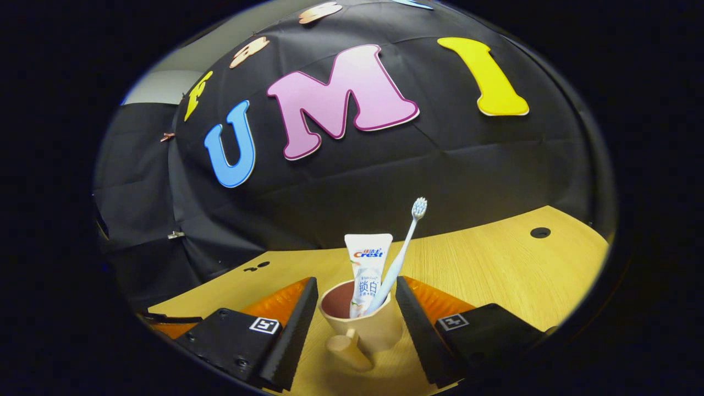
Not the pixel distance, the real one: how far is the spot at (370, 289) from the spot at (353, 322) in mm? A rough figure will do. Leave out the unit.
37
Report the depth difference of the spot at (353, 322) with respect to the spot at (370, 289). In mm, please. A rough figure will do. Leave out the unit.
-22
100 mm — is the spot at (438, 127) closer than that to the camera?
No
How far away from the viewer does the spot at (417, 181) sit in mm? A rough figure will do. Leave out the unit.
378
